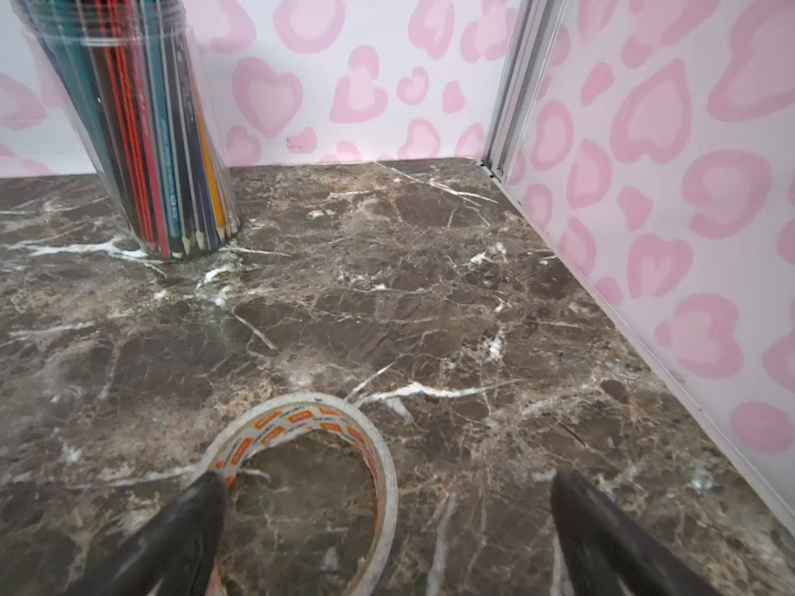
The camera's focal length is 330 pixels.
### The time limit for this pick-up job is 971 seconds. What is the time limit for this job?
971 seconds

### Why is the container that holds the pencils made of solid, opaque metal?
It isn't; it's clear, see-through plastic.

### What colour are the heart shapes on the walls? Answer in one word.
Pink

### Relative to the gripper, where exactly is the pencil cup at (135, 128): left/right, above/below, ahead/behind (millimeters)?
It's 151 millimeters left, 83 millimeters up and 167 millimeters forward.

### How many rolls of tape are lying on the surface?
There is one roll of tape on the surface.

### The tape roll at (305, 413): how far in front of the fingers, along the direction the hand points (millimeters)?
Still 69 millimeters.

